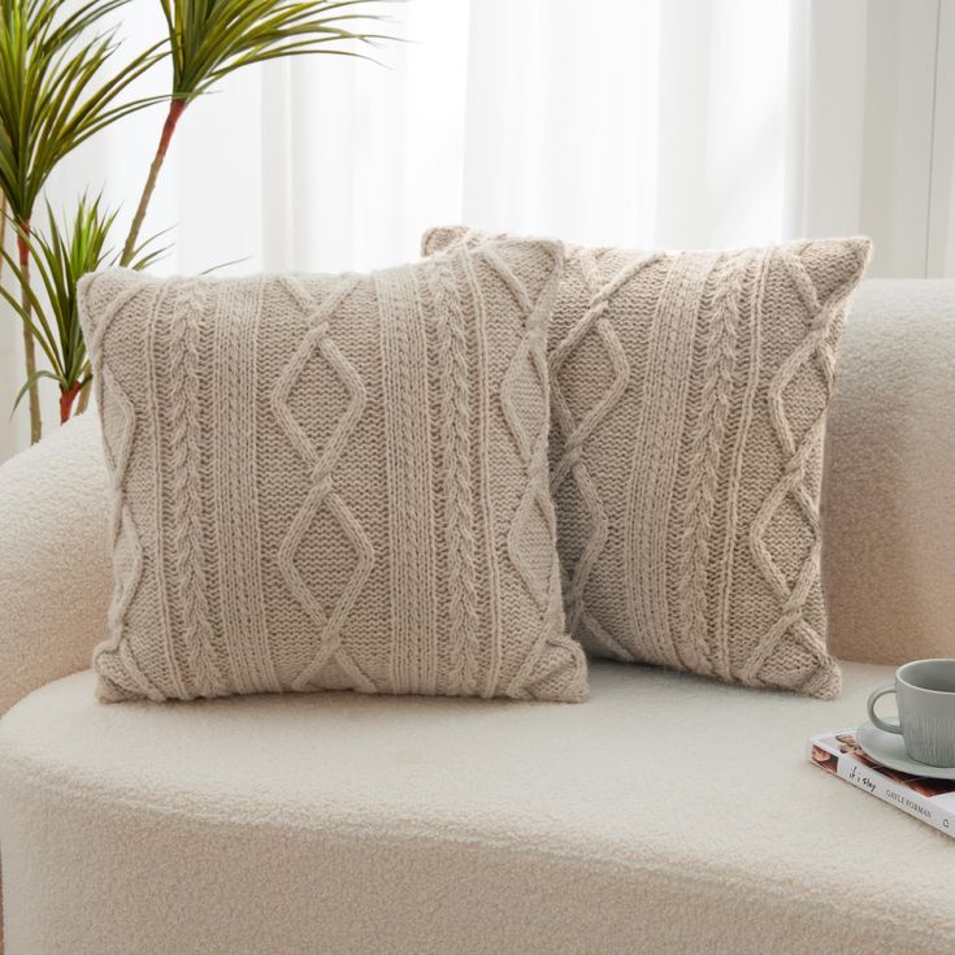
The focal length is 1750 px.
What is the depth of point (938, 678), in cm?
146.5
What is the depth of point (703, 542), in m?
1.630
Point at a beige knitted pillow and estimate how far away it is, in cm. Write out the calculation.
Position in the image: (330, 480)
Edges: (108, 456), (552, 511)
Span in pixels = √((552 − 108)² + (511 − 456)²) = 447 px
Real span ≈ 40.8 cm
Distance = focal length × real span / span in pixels = 1750 × 40.8 / 447 = 159.7 cm
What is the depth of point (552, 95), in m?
2.325
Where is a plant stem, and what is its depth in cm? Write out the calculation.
Position in the image: (27, 333)
Edges: (22, 221), (35, 442)
Span in pixels = √((35 − 22)² + (442 − 221)²) = 221 px
Real span ≈ 28.7 cm
Distance = focal length × real span / span in pixels = 1750 × 28.7 / 221 = 227.3 cm
